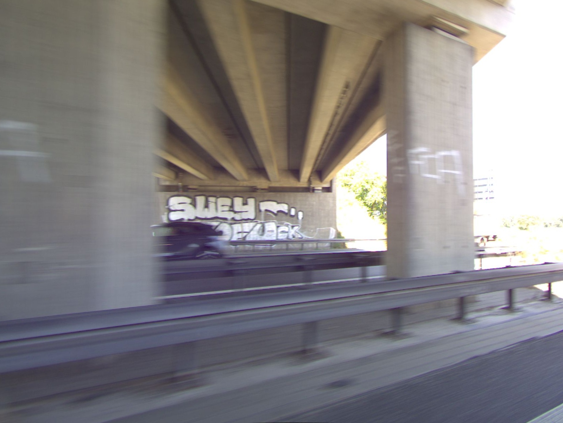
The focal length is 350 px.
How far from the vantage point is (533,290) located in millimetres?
6667

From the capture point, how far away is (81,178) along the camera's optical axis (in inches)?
128

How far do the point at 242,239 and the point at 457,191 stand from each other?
8.93m

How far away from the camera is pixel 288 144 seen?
21327mm

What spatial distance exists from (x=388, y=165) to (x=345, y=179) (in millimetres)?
46157

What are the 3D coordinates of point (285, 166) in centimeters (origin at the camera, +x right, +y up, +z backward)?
(41, 359, -2915)

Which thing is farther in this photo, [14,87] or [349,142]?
[349,142]

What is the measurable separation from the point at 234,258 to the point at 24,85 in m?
3.78

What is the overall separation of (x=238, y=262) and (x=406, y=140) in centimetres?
330

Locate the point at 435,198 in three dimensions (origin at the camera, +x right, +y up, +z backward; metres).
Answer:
(2.55, 0.20, -5.63)

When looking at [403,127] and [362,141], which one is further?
[362,141]

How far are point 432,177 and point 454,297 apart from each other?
1869 millimetres

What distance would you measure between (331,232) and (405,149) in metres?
26.1

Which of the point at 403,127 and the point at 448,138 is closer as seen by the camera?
the point at 403,127

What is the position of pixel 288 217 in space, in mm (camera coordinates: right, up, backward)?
(651, -459, -29107)

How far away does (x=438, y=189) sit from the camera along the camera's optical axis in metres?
5.67

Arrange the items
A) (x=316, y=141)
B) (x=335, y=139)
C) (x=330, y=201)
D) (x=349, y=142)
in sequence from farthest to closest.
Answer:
(x=330, y=201), (x=335, y=139), (x=349, y=142), (x=316, y=141)

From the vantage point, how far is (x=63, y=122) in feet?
10.4

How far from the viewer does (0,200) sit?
297cm

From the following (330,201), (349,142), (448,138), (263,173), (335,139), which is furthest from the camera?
(330,201)

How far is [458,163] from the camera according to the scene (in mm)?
5970

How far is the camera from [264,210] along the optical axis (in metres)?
28.0

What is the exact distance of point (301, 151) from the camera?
837 inches
